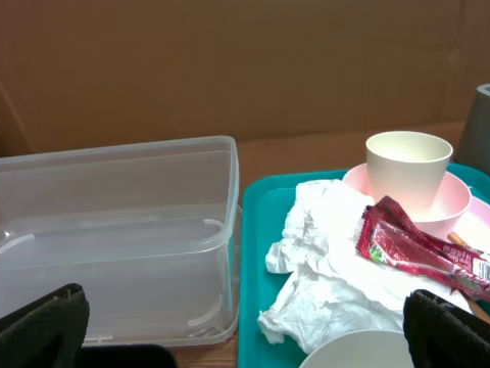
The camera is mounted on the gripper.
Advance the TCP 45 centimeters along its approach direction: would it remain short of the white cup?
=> no
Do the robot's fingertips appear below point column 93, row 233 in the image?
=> yes
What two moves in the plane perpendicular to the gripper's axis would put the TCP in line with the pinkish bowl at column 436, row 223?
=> right by 16.5 centimeters / down by 8.5 centimeters
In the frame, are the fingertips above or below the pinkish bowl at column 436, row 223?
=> below
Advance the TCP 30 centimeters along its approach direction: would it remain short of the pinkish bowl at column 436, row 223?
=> no
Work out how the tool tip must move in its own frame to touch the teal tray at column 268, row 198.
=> right by 2.7 centimeters / down by 13.3 centimeters / forward by 30.9 centimeters
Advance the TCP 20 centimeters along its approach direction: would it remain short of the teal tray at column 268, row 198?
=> yes
